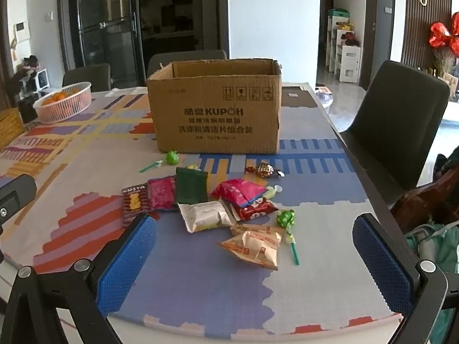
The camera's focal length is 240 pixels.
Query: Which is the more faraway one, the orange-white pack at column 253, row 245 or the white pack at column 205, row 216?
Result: white pack
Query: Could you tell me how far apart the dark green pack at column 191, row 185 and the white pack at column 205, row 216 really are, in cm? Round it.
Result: 8
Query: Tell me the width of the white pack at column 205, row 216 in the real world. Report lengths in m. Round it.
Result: 0.03
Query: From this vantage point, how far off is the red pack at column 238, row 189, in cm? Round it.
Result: 32
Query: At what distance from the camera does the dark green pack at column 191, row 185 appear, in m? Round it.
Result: 0.34
